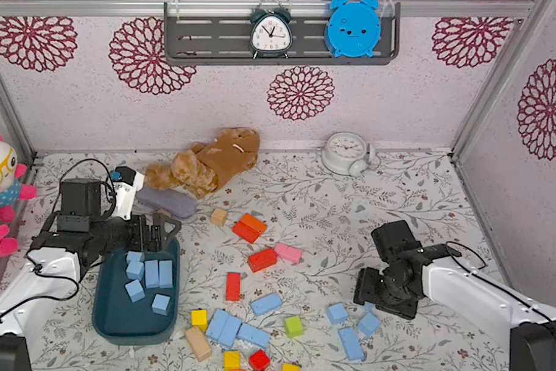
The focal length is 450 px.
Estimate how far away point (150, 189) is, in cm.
108.6
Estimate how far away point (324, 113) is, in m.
1.201
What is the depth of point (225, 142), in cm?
114.5
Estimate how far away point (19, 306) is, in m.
0.503
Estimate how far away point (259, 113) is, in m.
1.196
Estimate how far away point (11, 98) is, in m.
1.136
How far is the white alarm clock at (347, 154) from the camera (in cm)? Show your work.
Physical size: about 14.0 cm
Edges: (329, 136), (365, 172)
Size in the image = sqrt((365 - 329)^2 + (172 - 136)^2) = 51 px
Distance from the camera = focal length * physical size / size in the image = 450 * 14.0 / 51 = 123.5 cm
